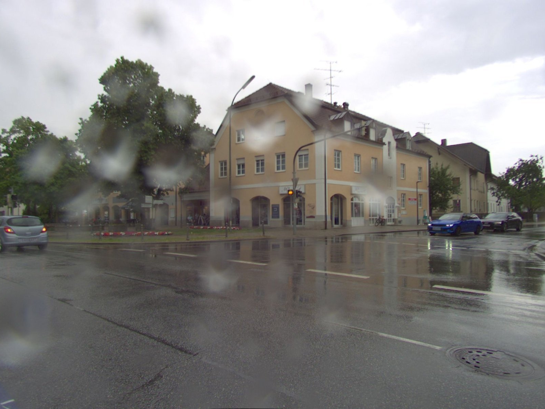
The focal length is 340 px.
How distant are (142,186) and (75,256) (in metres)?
14.6

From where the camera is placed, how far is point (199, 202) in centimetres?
4017

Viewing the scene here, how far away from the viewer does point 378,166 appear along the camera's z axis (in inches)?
1342

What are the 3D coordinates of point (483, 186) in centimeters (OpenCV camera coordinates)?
(3758, -312, 6345)

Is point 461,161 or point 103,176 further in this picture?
point 461,161

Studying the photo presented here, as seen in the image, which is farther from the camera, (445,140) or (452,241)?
(445,140)

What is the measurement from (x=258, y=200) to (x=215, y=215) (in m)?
4.69

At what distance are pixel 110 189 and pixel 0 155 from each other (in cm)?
3090

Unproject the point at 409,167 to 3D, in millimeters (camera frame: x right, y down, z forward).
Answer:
(15209, -4052, 38971)

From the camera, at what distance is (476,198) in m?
57.0

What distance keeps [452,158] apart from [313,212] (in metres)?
36.3

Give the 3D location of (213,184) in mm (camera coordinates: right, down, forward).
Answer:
(-6047, -1974, 34370)

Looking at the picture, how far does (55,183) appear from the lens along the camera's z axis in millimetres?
35233

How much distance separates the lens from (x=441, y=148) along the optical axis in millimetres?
54188

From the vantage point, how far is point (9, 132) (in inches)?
1725

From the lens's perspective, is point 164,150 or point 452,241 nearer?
point 452,241

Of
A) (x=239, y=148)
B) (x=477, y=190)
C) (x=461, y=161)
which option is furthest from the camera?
(x=477, y=190)

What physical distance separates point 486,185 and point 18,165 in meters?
74.4

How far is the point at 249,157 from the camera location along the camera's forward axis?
31.8m

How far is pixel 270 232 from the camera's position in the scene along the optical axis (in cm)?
2515

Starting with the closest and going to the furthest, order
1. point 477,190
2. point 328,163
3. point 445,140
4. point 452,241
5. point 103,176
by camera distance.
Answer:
point 452,241
point 103,176
point 328,163
point 477,190
point 445,140

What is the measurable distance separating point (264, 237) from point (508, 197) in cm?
4937

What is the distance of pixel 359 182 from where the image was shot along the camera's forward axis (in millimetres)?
31634
